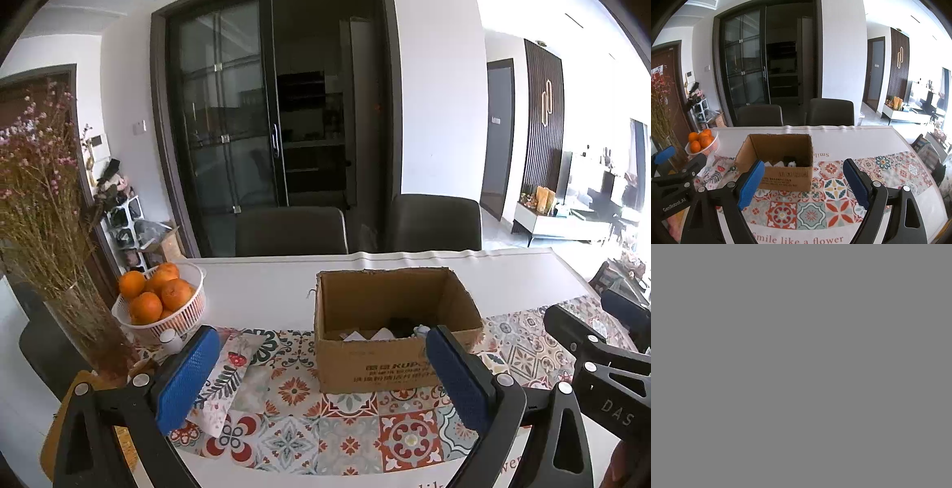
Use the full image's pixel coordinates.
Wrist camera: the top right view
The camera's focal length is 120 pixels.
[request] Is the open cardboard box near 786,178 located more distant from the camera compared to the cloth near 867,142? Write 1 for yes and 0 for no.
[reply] 0
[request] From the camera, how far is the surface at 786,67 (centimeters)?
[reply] 314.9 centimeters
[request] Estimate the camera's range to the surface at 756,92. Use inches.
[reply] 60.2 inches
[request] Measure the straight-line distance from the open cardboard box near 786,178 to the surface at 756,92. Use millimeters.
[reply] 1536 millimeters
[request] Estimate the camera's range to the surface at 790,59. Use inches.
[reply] 117.8 inches
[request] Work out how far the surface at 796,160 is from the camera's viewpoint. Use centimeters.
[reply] 46.1 centimeters
